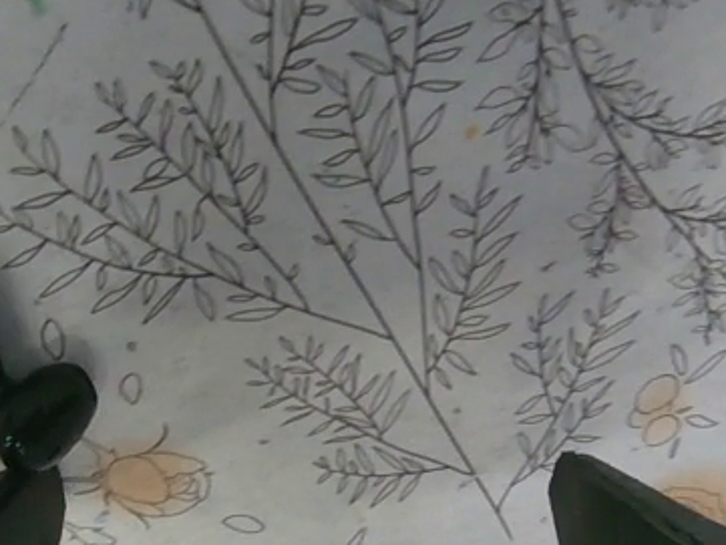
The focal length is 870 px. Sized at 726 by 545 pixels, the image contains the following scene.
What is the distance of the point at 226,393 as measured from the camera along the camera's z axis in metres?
0.146

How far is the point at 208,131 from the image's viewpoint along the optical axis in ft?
0.402

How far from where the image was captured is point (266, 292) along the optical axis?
0.138m

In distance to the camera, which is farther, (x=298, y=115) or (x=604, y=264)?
(x=604, y=264)

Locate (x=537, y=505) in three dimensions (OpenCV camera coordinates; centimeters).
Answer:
(3.7, 4.9, 18.2)

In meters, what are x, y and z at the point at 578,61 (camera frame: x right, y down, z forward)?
(0.031, -0.030, 0.132)

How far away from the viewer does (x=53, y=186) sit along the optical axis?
0.396 feet

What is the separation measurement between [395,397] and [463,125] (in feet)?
0.166

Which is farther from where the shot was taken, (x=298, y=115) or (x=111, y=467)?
(x=111, y=467)

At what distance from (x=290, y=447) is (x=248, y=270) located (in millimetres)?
38

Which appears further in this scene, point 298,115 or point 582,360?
point 582,360

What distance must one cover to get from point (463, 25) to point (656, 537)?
0.072 m

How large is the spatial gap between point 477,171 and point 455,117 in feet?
0.033

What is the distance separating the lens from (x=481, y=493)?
175mm

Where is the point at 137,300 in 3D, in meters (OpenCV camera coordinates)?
(-0.035, 0.004, 0.133)

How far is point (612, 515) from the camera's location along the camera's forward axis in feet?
0.391

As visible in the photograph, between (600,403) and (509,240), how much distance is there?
1.79 inches

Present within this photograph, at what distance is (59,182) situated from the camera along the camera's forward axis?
0.395 feet

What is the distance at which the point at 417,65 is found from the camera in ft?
0.414

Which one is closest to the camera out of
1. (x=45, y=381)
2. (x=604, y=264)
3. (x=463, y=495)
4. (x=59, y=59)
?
(x=59, y=59)

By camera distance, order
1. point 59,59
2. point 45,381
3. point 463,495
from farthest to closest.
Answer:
1. point 463,495
2. point 45,381
3. point 59,59

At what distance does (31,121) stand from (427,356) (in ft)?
0.248

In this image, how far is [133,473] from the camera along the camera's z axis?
0.490 feet
